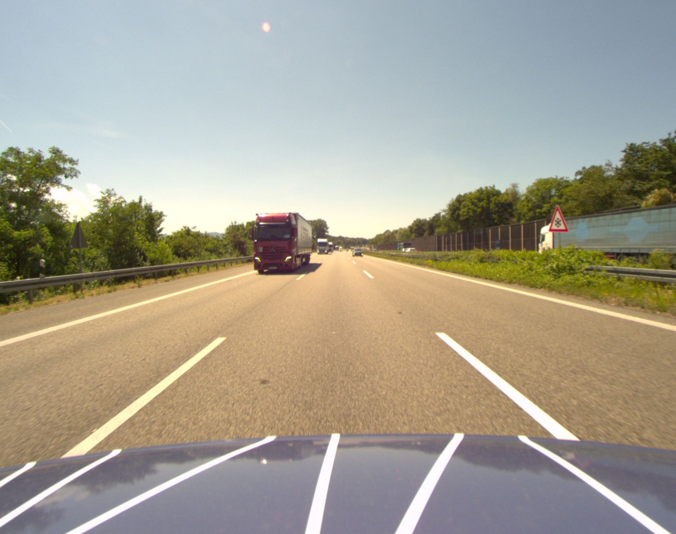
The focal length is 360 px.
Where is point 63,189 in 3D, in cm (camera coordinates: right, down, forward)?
(-1380, -394, 1813)

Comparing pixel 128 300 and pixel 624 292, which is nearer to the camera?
pixel 624 292

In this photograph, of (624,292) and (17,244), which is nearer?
(624,292)

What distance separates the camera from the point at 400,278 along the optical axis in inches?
736

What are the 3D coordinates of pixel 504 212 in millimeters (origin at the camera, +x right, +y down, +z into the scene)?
(31354, -10312, 68136)

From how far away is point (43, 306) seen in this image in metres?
11.6

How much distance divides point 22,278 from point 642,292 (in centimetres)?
2075

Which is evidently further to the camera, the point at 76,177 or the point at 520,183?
the point at 520,183

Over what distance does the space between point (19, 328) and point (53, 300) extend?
5.48m

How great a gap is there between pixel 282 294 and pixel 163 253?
1333 centimetres

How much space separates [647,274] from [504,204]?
2480 inches

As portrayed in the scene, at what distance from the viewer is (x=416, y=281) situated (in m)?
16.7

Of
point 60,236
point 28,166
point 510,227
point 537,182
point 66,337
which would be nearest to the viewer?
point 66,337

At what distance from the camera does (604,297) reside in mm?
9721

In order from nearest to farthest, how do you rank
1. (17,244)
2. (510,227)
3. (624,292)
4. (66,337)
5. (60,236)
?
1. (66,337)
2. (624,292)
3. (17,244)
4. (60,236)
5. (510,227)

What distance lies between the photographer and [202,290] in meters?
14.9

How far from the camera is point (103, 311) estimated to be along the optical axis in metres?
10.6

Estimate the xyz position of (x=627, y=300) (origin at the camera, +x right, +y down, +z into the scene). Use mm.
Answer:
(7553, 842, 9568)

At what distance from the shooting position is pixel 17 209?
14.8 m

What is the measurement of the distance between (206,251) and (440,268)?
24816 millimetres

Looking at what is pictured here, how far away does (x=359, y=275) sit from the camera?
20852 millimetres

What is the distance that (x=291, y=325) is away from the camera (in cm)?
790

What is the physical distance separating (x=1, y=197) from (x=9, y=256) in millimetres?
2871
